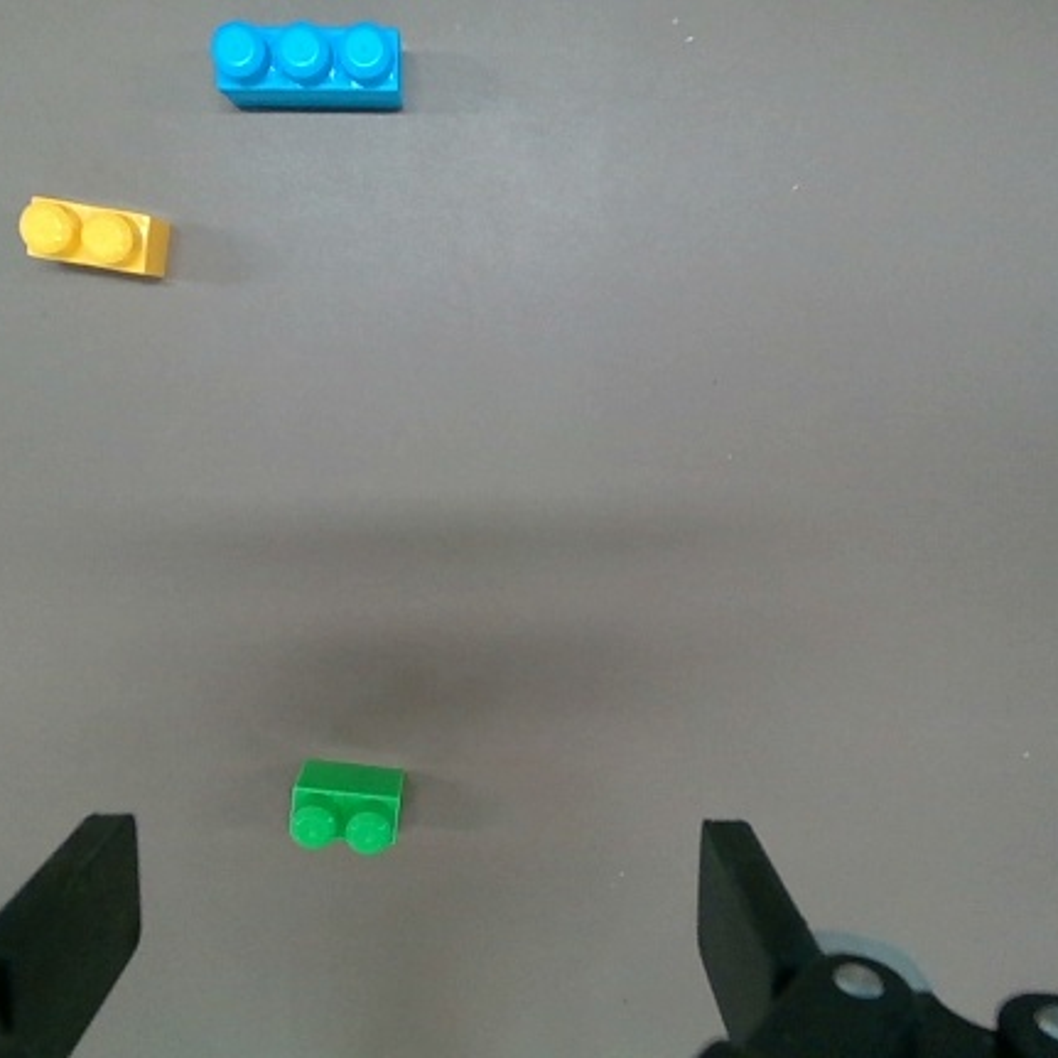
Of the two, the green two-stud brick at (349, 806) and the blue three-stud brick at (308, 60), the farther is the green two-stud brick.
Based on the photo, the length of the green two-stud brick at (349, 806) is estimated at 0.066 m.
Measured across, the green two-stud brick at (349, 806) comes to 0.045 m.
